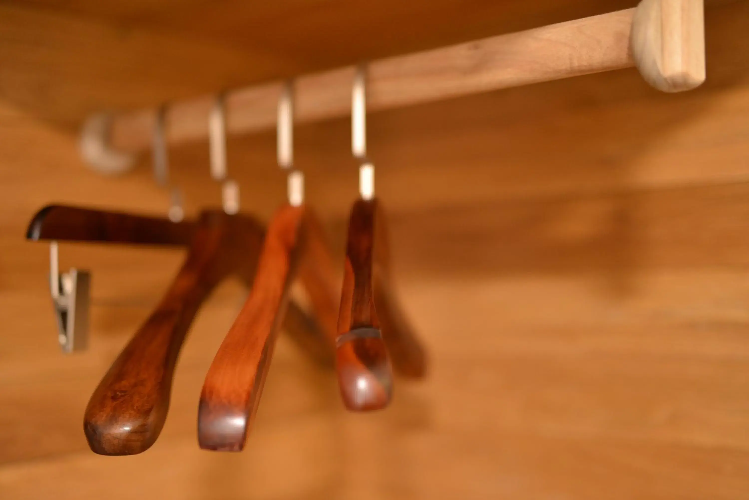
In this photo, does the dark brown wooden hanger @ (168, 325) lie less than 10 inches from the point the shot was taken from? -> No
In this photo, does the silver hook @ (362, 135) lie less than 14 inches from the point the shot was taken from? -> No
In this photo, does the wooden clothes hanger @ (270, 304) lie less than 10 inches from the point the shot was taken from? -> No
In this photo, does the metal clip lie less than 20 inches from the point the shot was taken from? -> No
In this photo, does the surface at (584, 219) lie less than 60 inches from the point the shot was taken from? -> Yes
